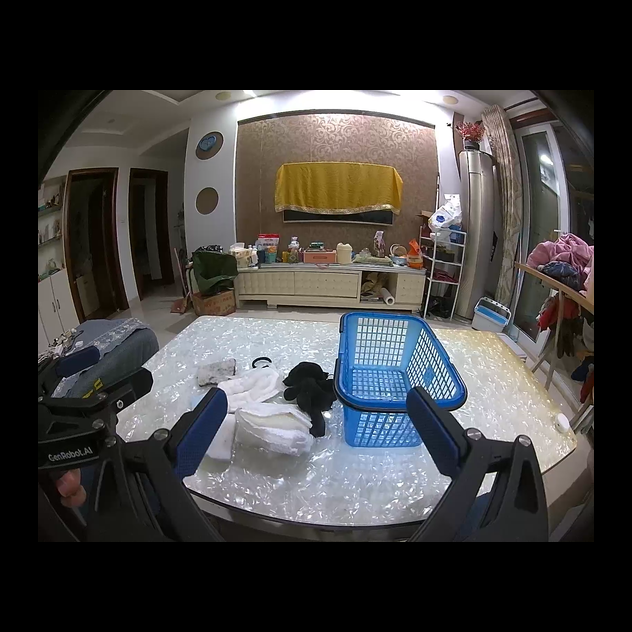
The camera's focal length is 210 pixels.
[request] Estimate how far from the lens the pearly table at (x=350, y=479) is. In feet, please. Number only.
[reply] 0.8
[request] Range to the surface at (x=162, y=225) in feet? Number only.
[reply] 8.6
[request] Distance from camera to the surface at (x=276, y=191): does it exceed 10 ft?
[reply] no
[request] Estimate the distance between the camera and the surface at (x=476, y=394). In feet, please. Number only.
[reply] 1.2
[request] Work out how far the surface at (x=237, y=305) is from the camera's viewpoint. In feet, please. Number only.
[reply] 6.3
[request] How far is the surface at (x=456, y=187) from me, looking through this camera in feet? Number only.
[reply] 4.7
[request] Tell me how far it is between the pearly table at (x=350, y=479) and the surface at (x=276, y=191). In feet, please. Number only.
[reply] 6.8
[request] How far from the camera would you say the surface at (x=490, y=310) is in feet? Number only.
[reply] 4.9
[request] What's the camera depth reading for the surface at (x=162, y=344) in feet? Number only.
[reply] 4.5
